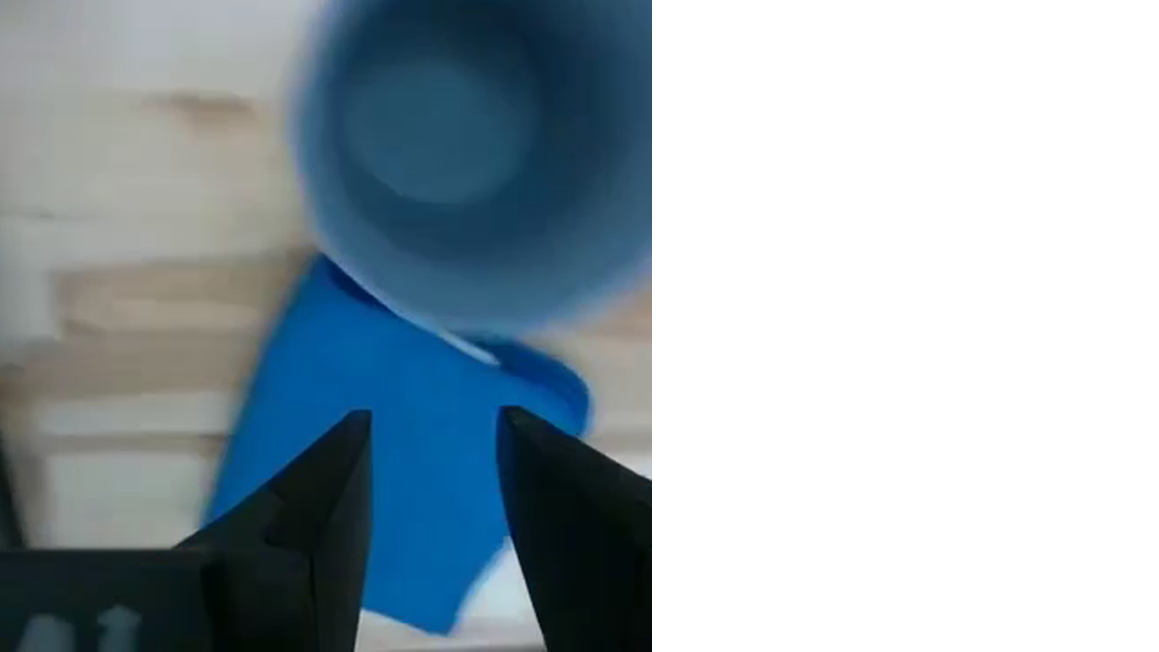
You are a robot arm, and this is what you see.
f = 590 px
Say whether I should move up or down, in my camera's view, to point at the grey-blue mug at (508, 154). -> up
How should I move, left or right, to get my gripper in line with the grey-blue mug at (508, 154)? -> right
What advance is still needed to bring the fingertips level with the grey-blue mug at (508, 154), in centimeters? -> roughly 12.1 cm
